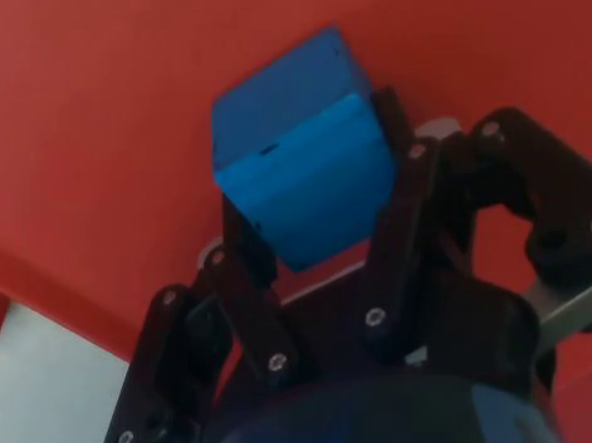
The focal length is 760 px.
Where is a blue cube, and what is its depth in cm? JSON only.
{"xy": [304, 166], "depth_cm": 22.0}
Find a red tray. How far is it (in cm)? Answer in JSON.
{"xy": [11, 99], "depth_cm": 27.3}
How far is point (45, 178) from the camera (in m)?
0.29
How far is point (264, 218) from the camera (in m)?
0.23
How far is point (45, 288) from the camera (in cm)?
32.2
